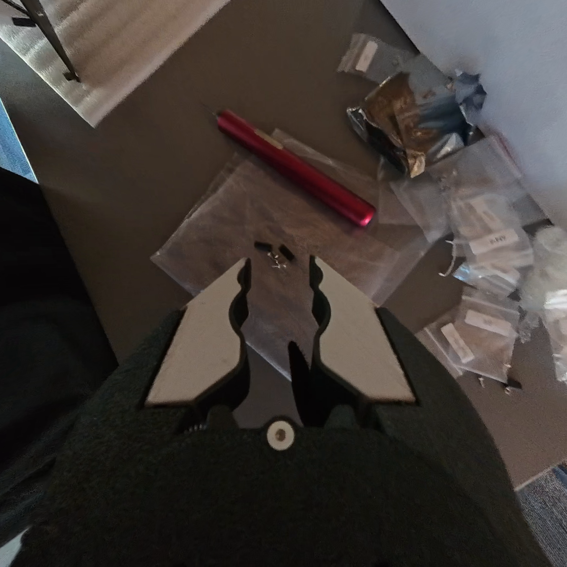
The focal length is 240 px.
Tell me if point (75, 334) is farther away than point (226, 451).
yes

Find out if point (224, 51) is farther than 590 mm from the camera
no

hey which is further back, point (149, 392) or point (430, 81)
point (430, 81)

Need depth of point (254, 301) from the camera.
about 200 mm

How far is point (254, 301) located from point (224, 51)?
about 257 mm

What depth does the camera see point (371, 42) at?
about 223 mm

